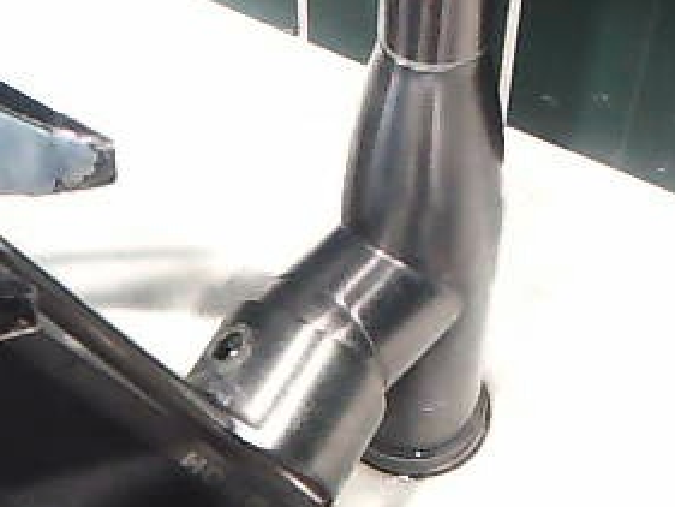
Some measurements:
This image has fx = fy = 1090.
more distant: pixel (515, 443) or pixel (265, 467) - pixel (515, 443)
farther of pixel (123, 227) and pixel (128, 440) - pixel (123, 227)
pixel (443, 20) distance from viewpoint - 219 mm
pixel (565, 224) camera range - 340 mm
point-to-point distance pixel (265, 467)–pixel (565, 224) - 143 mm
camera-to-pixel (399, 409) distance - 308 mm
